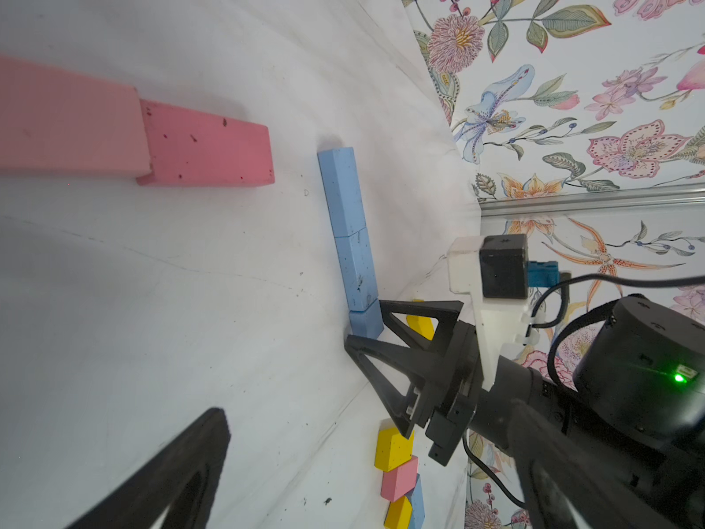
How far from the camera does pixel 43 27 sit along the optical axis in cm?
10.3

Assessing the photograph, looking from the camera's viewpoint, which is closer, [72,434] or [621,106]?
[72,434]

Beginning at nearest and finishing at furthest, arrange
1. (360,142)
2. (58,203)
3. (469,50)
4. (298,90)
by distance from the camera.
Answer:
(58,203), (298,90), (360,142), (469,50)

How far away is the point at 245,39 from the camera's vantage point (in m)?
0.166

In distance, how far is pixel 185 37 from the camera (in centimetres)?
14.0

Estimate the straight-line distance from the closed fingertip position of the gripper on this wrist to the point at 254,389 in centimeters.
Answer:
10.0

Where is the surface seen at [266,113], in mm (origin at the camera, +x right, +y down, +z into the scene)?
(-51, -85, 179)

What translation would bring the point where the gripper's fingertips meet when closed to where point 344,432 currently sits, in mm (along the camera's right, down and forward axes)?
(-12, 80, 151)

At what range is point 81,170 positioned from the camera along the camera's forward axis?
0.331ft

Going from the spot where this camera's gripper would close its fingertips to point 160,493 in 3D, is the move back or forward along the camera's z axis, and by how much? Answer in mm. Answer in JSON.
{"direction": "back", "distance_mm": 26}

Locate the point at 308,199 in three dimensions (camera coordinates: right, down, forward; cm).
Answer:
(-3.0, -4.2, 20.9)

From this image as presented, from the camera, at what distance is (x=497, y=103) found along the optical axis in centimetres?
52.1

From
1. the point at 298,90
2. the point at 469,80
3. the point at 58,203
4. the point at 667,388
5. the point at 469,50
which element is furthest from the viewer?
the point at 469,80

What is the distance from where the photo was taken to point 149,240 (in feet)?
0.425

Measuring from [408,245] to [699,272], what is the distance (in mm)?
678

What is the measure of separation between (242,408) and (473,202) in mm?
635

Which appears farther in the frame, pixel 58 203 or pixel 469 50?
pixel 469 50

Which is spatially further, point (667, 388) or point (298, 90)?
point (298, 90)

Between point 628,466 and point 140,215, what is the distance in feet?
0.901

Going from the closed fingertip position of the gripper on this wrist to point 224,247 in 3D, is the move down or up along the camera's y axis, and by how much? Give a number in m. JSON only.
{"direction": "up", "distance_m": 0.057}

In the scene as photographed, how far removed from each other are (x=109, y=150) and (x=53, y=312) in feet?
0.178

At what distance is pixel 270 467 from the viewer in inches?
7.21

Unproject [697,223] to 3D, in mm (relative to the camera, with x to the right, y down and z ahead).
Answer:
(737, -82, 584)

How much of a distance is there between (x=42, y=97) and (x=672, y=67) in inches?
26.56

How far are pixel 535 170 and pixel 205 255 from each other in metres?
0.741

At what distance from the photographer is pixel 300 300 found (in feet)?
0.667

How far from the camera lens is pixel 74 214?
110 mm
